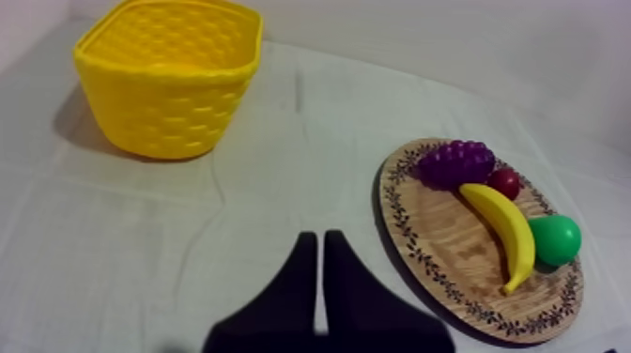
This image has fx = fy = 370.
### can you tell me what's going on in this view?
a dark gripper is pointing over a pale, cloth-like surface. there's an empty-looking yellow basket at the upper left and a round wooden board with a patterned rim on the right. the board holds toy-looking fruit in purple, red, yellow and green.

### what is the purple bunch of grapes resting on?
it's on the round wooden board with the patterned rim.

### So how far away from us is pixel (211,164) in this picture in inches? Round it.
15 inches

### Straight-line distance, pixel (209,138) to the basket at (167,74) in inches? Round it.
4 inches

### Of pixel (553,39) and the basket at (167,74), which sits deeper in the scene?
pixel (553,39)

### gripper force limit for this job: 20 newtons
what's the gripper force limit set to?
the gripper force limit is 20 newtons.

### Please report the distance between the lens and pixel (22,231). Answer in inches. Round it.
10 inches

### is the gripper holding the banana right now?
no, the banana isn't in the gripper.

